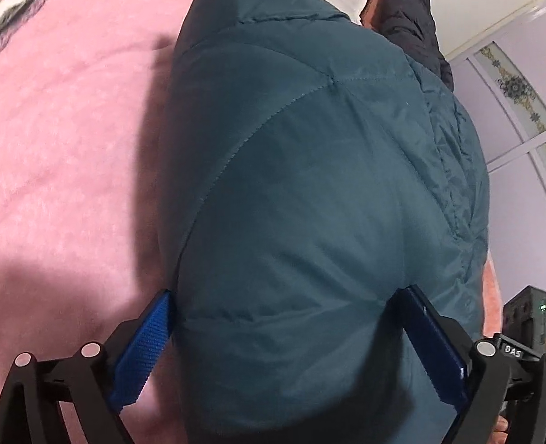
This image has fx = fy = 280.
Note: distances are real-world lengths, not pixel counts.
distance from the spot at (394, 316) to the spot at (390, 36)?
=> 96.1 cm
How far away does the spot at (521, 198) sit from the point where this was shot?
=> 102.9 cm
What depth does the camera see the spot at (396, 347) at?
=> 9.1 cm
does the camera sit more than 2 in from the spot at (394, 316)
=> yes
